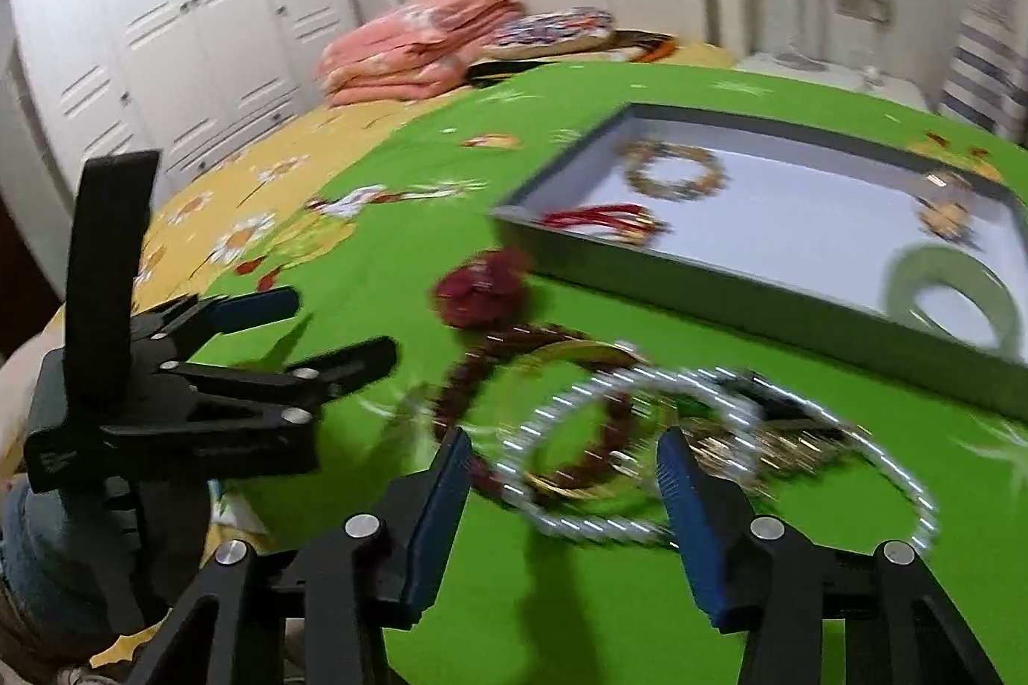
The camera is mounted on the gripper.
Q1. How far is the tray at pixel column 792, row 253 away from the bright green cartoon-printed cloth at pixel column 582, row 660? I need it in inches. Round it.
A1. roughly 8 inches

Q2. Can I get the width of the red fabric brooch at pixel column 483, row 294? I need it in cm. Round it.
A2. roughly 4 centimetres

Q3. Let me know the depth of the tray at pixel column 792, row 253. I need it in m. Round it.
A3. roughly 0.21 metres

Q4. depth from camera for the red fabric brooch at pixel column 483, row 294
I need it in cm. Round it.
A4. roughly 20 centimetres

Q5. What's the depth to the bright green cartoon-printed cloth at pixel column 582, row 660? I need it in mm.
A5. roughly 108 millimetres

